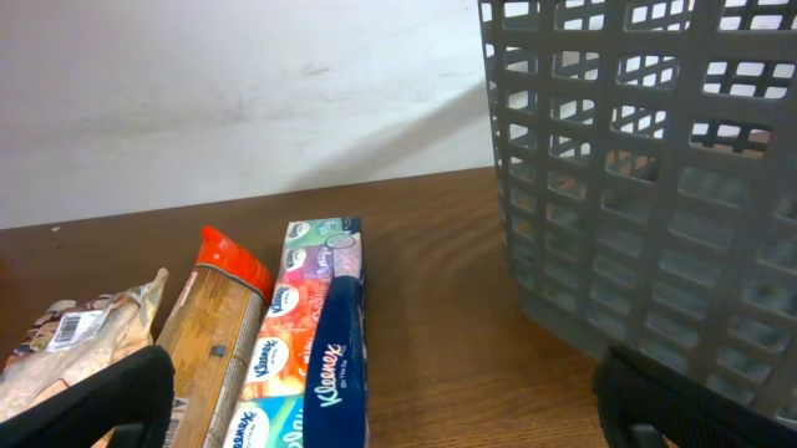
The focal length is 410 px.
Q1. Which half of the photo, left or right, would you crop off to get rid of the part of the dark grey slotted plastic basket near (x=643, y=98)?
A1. Right

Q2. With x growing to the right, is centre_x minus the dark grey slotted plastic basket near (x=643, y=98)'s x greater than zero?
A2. No

